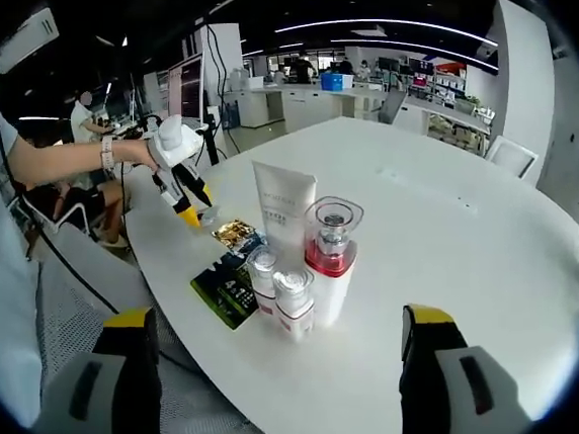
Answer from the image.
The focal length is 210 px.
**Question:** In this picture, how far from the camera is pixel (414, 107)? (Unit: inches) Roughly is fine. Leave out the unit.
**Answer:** 68

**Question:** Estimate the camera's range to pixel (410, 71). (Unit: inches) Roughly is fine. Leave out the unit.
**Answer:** 131

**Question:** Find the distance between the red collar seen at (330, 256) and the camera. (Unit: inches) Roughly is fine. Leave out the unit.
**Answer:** 6

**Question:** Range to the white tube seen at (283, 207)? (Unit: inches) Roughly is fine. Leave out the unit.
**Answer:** 7

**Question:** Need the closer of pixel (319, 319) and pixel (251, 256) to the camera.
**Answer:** pixel (251, 256)

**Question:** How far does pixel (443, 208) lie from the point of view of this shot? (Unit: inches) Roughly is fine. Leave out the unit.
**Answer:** 16

